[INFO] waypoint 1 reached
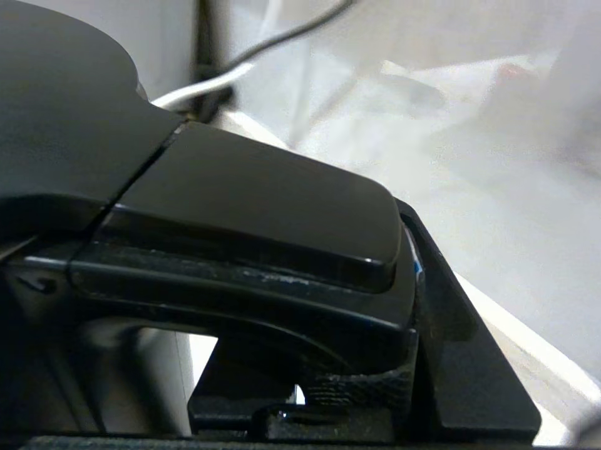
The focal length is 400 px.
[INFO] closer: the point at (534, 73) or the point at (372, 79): the point at (534, 73)
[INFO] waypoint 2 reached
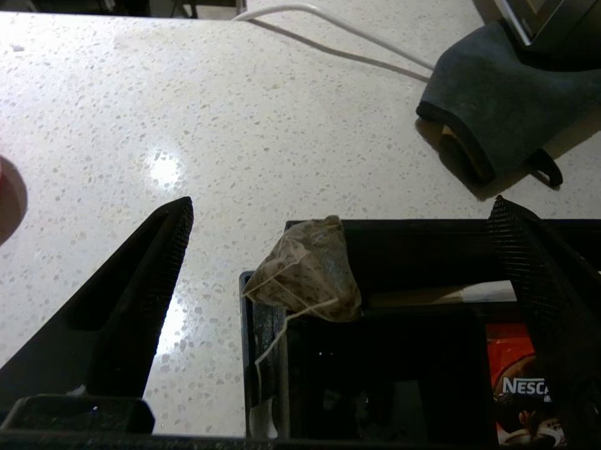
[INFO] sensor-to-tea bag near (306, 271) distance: 13.4 cm
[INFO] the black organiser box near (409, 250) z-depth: 17.8 cm
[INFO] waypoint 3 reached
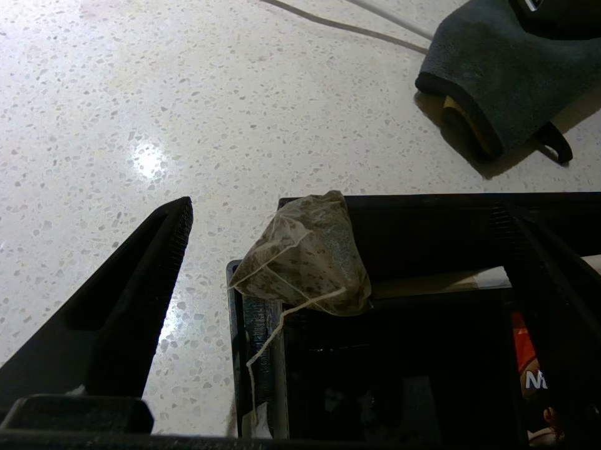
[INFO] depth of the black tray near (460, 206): 15.3 cm
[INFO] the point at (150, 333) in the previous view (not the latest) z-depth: 9.1 cm
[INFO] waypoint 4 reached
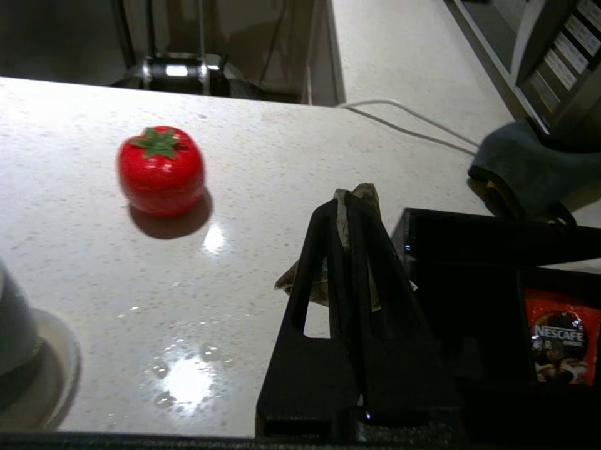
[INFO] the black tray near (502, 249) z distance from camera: 30.0 cm
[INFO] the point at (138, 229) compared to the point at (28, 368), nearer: the point at (28, 368)
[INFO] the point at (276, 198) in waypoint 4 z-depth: 40.3 cm
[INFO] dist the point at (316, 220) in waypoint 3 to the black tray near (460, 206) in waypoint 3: 6.8 cm
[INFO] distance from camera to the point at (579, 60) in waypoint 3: 28.1 cm
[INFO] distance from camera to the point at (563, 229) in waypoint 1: 30.0 cm
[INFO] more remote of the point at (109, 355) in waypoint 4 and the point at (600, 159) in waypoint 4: the point at (600, 159) in waypoint 4
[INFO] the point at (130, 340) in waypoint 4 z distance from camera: 30.3 cm
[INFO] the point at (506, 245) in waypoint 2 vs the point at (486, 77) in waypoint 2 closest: the point at (506, 245) in waypoint 2
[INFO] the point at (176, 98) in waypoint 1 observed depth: 52.2 cm
